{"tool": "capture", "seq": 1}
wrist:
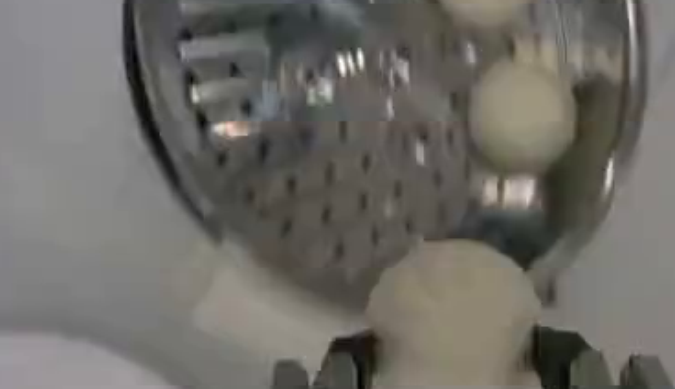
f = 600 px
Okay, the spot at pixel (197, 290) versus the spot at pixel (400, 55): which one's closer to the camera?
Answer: the spot at pixel (400, 55)
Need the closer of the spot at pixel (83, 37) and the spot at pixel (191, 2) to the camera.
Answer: the spot at pixel (191, 2)
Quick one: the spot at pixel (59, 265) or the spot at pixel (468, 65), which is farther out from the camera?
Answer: the spot at pixel (59, 265)
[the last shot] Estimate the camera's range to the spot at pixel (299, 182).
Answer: 13.9 inches
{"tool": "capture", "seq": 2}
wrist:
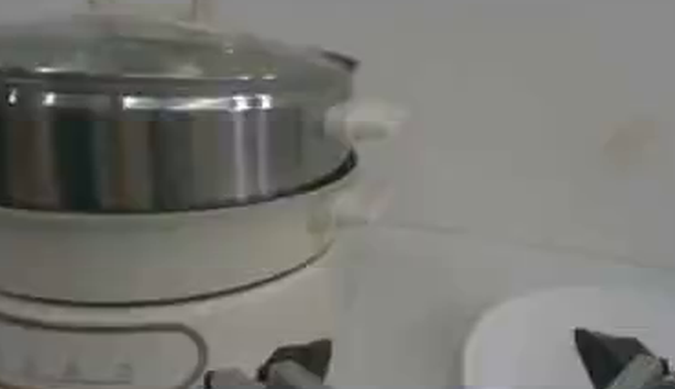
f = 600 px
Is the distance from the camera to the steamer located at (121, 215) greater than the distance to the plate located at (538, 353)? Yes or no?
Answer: no
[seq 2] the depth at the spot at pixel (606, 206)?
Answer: 25.8 inches
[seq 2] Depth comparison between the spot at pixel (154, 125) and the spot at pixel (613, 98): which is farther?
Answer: the spot at pixel (613, 98)
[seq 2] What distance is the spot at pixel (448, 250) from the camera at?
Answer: 26.6 inches
